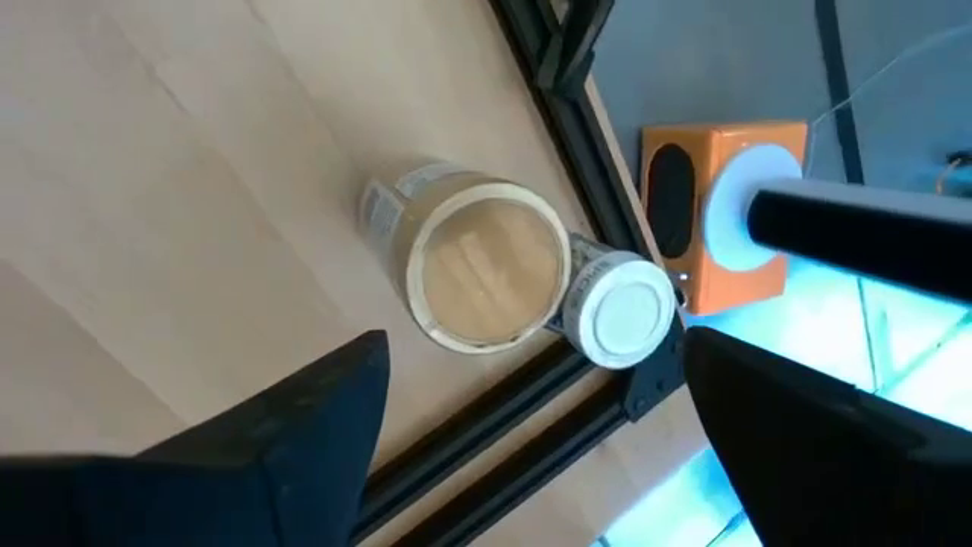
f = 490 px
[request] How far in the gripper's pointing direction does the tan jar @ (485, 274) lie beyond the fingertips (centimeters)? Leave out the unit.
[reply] 6.9
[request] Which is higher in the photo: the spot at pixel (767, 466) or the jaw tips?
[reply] the jaw tips
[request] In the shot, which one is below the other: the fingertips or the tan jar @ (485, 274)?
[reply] the fingertips
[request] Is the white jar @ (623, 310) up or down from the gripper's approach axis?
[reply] down
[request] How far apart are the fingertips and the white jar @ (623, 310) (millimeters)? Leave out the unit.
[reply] 94
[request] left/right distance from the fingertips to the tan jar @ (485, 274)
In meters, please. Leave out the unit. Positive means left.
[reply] +0.011
